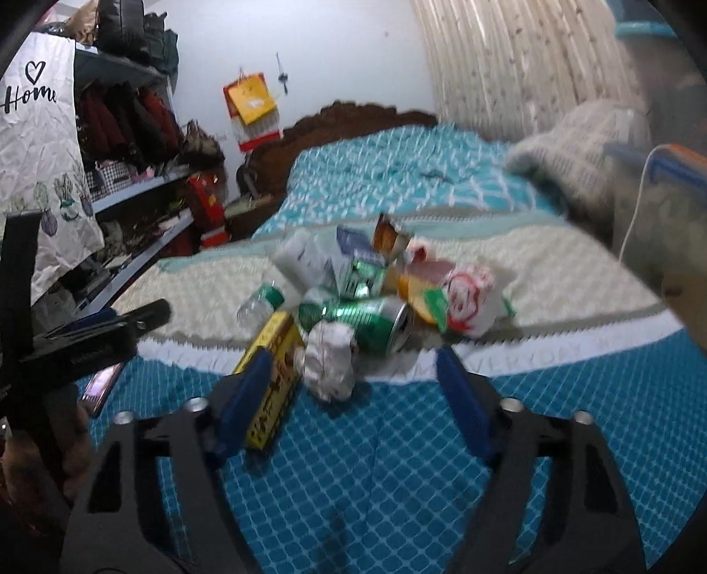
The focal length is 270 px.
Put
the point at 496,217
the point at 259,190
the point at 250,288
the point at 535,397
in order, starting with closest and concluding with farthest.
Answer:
1. the point at 535,397
2. the point at 250,288
3. the point at 496,217
4. the point at 259,190

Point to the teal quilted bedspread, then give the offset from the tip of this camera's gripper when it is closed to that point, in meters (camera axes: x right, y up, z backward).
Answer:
(398, 464), offset (0.031, -0.090, -0.030)

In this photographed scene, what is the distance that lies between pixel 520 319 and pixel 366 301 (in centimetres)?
17.4

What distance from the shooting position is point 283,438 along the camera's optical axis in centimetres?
19.5

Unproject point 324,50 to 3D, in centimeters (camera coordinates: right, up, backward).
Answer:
(-23.7, 197.1, -165.9)

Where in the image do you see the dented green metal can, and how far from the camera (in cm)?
(367, 322), 22.7 cm

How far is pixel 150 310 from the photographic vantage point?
14.9 centimetres

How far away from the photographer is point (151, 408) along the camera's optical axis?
0.23m

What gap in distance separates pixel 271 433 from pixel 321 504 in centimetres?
7.3

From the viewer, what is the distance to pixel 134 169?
44.97 inches

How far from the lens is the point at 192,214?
1758 millimetres

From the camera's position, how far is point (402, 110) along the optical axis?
2.01m

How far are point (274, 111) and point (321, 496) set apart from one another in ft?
7.95

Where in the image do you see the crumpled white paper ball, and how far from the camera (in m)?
(330, 362), 0.202 m

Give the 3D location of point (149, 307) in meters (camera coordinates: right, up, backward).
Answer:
(-0.142, -0.016, -0.150)

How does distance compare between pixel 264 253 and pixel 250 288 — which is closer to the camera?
pixel 250 288

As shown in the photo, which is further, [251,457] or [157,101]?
[157,101]

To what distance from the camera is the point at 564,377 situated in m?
0.18

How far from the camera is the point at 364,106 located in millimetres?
1929

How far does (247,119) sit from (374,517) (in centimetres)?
238.7

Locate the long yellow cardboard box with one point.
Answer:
(271, 389)
